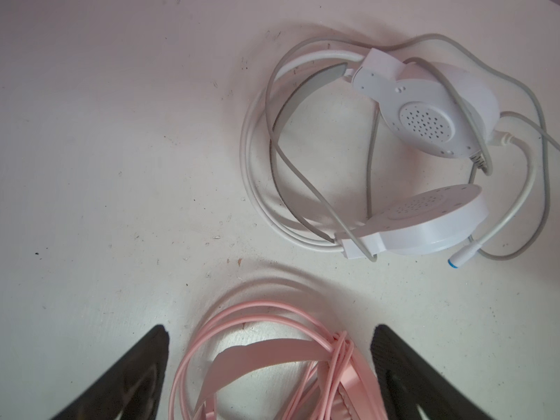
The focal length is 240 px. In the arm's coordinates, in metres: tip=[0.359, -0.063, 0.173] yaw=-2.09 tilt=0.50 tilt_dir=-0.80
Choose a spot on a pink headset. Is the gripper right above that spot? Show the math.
Pink headset: at (346, 397)
Where the gripper would land: (244, 258)
Gap right in the image ~ 0.027 m
Gap up in the image ~ -0.013 m
Image right, in the arm's axes = (cos(yaw), sin(yaw)) = (cos(-2.09), sin(-2.09)) = (-0.496, -0.868)
Image up, in the arm's axes = (-sin(yaw), cos(yaw)) = (0.868, -0.496)
Move = gap right * image right + gap up * image up = 0.027 * (-0.496, -0.868) + (-0.013) * (0.868, -0.496) = (-0.025, -0.017) m
Goal = tip + move = (0.359, -0.063) + (-0.025, -0.017) = (0.334, -0.080) m
Length of the move = sqrt((-0.025)**2 + (-0.017)**2) = 0.030 m
Lined up (within 0.02 m)? 0.030 >= 0.02, so no
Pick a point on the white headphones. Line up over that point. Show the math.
White headphones: at (437, 105)
Where the gripper would land: (244, 258)
Gap right in the image ~ 0.153 m
Gap up in the image ~ 0.129 m
Image right, in the arm's axes = (cos(yaw), sin(yaw)) = (cos(-2.09), sin(-2.09)) = (-0.496, -0.868)
Image up, in the arm's axes = (-sin(yaw), cos(yaw)) = (0.868, -0.496)
Move = gap right * image right + gap up * image up = 0.153 * (-0.496, -0.868) + 0.129 * (0.868, -0.496) = (0.036, -0.197) m
Goal = tip + move = (0.359, -0.063) + (0.036, -0.197) = (0.395, -0.260) m
Length of the move = sqrt(0.036**2 + (-0.197)**2) = 0.200 m
Lined up to begin with (within 0.02 m)? 0.200 >= 0.02, so no
